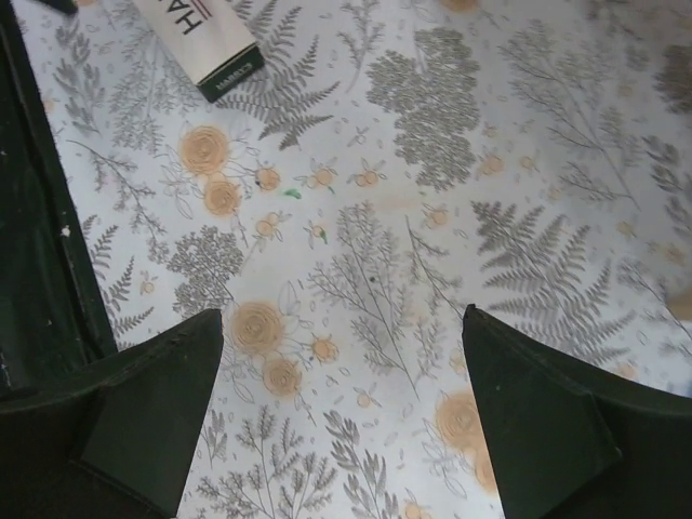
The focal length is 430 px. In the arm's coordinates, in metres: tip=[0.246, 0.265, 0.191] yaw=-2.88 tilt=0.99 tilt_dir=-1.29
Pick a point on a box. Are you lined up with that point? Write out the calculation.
Box: at (202, 32)
Where the gripper would land if it went straight down: (351, 315)
Offset right in the picture ≈ -0.110 m
Offset up in the picture ≈ 0.204 m
Picture right, in the arm's axes = (cos(yaw), sin(yaw)) = (cos(-2.88), sin(-2.88)) = (-0.966, -0.259)
Picture up, in the arm's axes = (-sin(yaw), cos(yaw)) = (0.259, -0.966)
Move = offset right * picture right + offset up * picture up = -0.110 * (-0.966, -0.259) + 0.204 * (0.259, -0.966) = (0.159, -0.169) m
Target = tip + move = (0.246, 0.265) + (0.159, -0.169) = (0.405, 0.096) m
Length of the move = sqrt(0.159^2 + (-0.169)^2) = 0.232 m
Lined up (within 0.02 m)? 0.232 >= 0.02, so no
